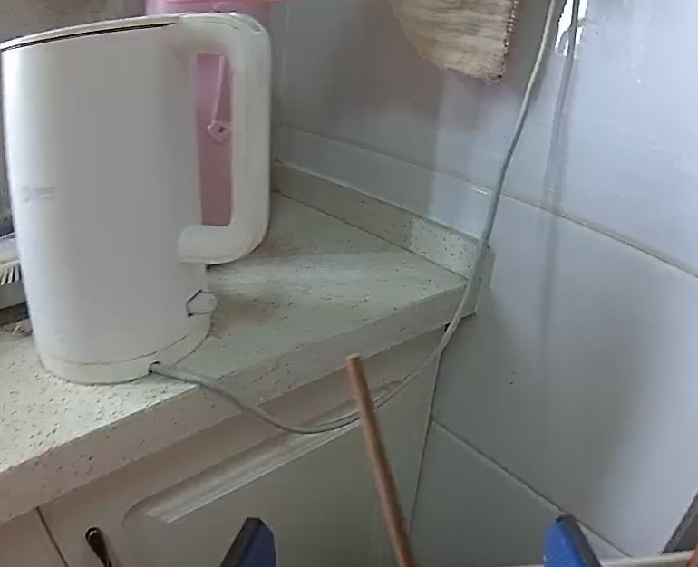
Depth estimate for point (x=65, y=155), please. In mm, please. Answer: ~313 millimetres
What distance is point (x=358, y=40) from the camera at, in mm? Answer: ~621 millimetres
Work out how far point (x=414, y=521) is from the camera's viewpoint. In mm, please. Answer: ~755 millimetres
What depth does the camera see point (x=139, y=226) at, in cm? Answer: ~35.2 centimetres
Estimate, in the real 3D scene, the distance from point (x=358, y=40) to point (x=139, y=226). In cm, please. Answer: ~39.3 centimetres
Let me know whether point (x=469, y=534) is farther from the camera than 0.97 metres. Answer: No
